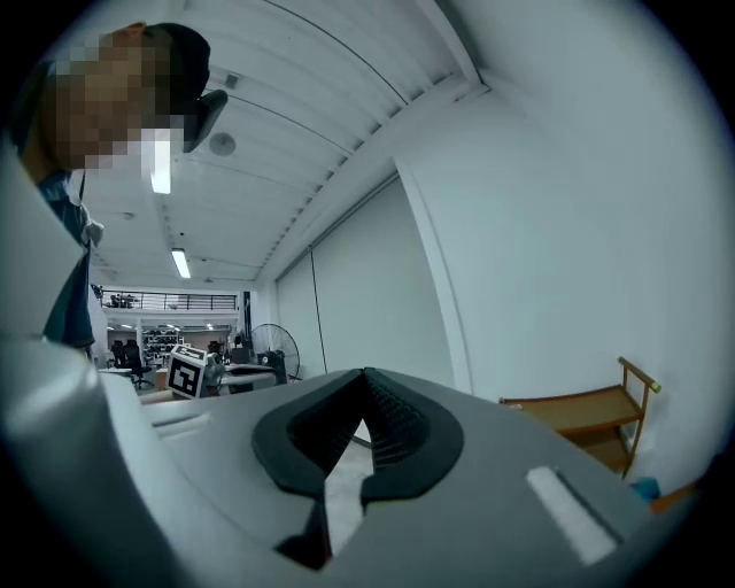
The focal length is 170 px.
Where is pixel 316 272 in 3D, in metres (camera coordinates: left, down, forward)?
(0.725, -0.251, 2.390)

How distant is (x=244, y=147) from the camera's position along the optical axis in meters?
1.161

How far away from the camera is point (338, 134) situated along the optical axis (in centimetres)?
133.7

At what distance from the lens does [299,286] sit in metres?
2.715

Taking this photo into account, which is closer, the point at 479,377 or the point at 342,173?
the point at 479,377

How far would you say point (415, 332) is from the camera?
131.1 centimetres

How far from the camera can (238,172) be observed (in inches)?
54.37

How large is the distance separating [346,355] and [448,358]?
1144 millimetres

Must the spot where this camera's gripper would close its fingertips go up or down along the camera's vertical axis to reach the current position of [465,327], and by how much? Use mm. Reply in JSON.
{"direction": "down", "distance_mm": 162}

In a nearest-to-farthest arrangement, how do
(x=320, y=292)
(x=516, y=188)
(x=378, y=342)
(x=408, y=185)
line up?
(x=516, y=188), (x=408, y=185), (x=378, y=342), (x=320, y=292)

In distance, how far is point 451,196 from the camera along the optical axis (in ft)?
3.186

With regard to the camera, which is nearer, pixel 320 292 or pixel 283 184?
pixel 283 184

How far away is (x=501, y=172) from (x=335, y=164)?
1630 millimetres

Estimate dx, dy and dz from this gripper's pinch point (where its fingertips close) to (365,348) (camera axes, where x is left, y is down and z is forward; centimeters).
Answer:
(1.3, 52.3, 156.4)

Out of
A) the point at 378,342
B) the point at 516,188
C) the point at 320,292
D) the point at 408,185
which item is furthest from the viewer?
the point at 320,292

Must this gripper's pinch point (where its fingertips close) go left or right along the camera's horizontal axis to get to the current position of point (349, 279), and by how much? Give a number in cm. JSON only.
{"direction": "left", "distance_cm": 19.1}

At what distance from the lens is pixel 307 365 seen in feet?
8.206

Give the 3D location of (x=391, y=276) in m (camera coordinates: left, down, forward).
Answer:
(-0.204, -0.126, 1.514)

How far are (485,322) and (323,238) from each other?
214.8 cm

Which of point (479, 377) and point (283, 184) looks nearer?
point (479, 377)

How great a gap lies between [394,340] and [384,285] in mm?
494

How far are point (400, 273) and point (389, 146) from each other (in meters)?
1.193

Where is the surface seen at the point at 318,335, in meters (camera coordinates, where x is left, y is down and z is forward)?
(0.666, 0.618, 2.272)

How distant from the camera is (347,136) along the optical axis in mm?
1367

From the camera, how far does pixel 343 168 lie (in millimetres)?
1725

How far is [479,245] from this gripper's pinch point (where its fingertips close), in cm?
103.7

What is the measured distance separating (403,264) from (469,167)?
2.835 ft
